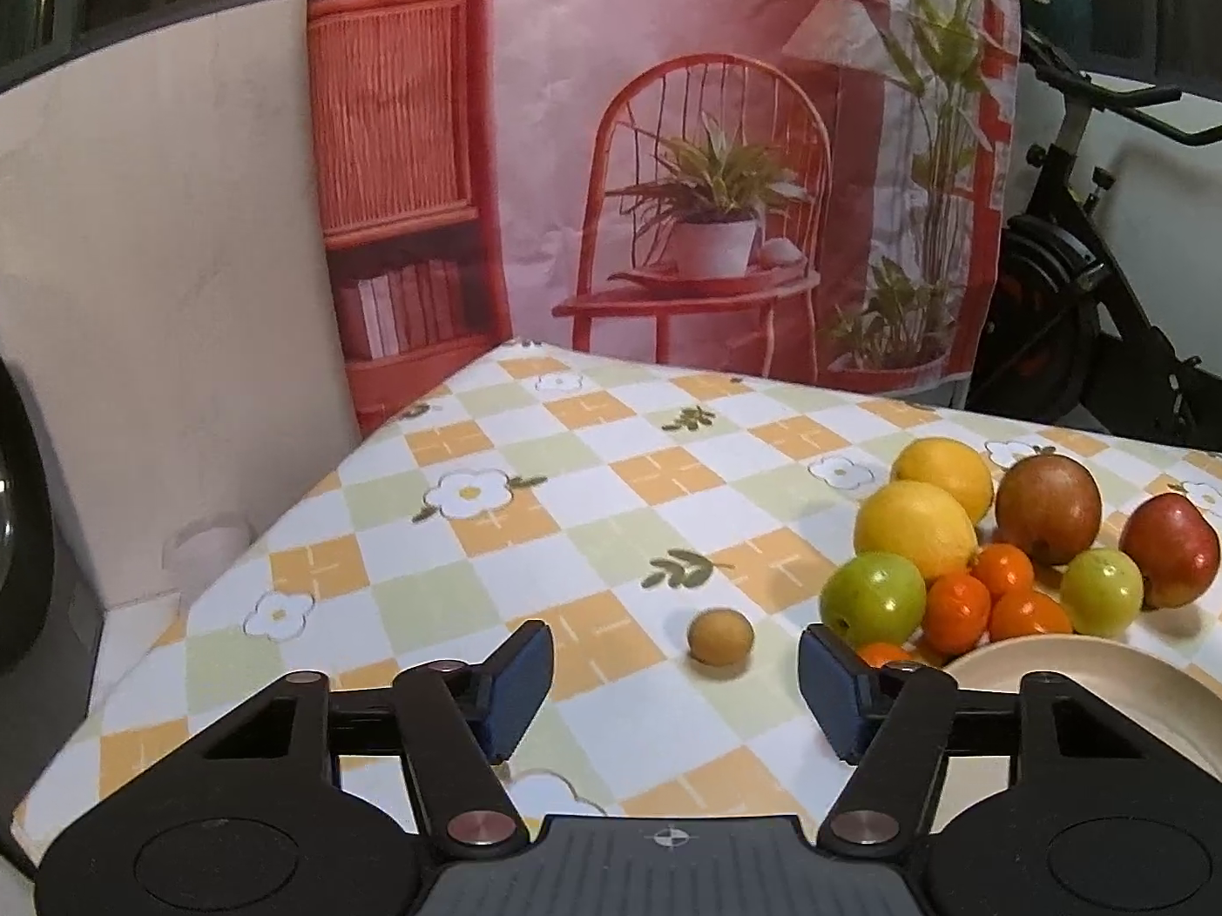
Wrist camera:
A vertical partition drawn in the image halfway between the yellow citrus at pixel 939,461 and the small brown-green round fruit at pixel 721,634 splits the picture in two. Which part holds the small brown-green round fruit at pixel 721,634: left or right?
left
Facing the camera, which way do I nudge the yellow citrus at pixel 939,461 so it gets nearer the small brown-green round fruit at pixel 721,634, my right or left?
right
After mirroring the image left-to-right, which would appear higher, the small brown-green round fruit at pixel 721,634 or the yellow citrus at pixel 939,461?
the yellow citrus
